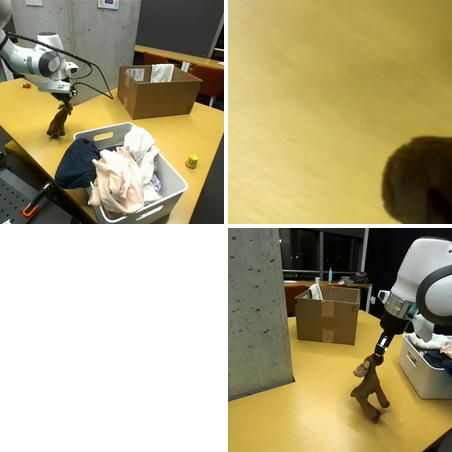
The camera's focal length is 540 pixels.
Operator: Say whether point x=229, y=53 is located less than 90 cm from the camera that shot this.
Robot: yep
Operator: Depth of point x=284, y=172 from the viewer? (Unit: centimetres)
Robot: around 40.0 cm
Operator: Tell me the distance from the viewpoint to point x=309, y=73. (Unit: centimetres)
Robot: around 36.3 cm
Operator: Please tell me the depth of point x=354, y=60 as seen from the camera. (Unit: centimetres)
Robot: around 35.5 cm
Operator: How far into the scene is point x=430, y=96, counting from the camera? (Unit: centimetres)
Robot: around 35.8 cm
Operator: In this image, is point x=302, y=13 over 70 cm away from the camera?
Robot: nope
